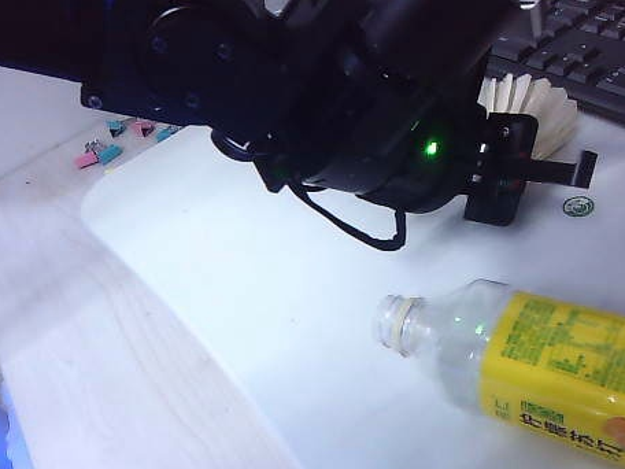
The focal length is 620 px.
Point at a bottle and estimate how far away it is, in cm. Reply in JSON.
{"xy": [609, 384], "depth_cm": 25.5}
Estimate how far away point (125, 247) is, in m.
0.510
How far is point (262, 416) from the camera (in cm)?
36.5
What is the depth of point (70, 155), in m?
0.741
